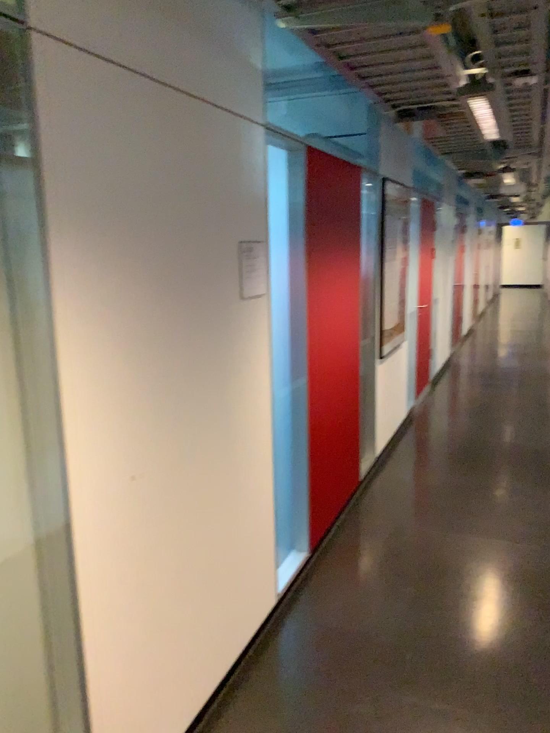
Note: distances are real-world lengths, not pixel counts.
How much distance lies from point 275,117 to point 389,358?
214 centimetres

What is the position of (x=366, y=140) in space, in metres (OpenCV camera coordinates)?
(0.64, -1.50, 4.19)

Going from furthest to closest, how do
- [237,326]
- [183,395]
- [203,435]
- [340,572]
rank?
[340,572]
[237,326]
[203,435]
[183,395]

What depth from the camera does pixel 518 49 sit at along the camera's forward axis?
2080 millimetres

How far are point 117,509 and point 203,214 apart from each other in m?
0.96

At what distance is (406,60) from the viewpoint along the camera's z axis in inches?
84.5

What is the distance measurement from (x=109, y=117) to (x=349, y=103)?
10.7 ft

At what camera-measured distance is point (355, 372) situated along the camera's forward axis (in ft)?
12.5

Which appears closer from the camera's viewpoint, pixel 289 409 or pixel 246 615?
pixel 246 615

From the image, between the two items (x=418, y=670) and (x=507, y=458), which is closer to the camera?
(x=418, y=670)

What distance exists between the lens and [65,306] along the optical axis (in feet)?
4.67

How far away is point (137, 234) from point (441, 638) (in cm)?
211

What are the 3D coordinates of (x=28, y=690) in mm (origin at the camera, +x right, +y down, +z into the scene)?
(-611, 827, 1514)

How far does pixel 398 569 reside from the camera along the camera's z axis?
316 cm

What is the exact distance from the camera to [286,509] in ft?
9.28

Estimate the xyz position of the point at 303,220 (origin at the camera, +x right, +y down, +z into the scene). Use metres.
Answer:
(0.14, -0.65, 2.87)

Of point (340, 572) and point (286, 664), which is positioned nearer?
point (286, 664)

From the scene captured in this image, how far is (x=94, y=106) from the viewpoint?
1.45 m

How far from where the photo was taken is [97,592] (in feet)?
5.15

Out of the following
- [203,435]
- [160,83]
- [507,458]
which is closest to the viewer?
[160,83]

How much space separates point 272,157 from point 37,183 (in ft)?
4.49

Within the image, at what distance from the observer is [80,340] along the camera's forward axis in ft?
4.83

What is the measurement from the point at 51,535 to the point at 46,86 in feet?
3.47
